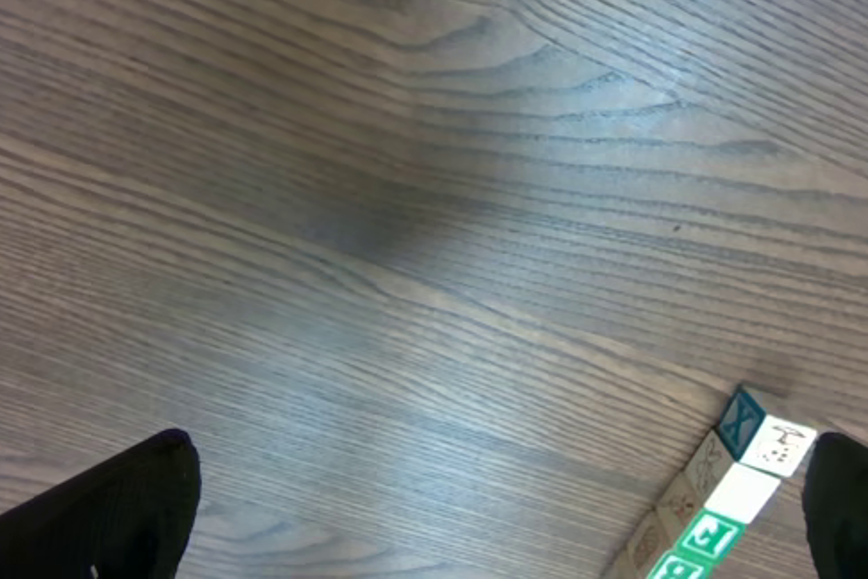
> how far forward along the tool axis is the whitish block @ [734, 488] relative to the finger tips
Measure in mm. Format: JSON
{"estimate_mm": 142}
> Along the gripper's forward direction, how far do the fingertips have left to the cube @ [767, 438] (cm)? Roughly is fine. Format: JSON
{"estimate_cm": 15}
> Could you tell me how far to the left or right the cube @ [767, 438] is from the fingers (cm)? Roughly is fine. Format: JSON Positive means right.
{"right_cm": 14}
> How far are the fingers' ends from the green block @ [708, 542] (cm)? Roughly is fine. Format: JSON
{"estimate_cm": 26}
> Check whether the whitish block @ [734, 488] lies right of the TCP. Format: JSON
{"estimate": true}
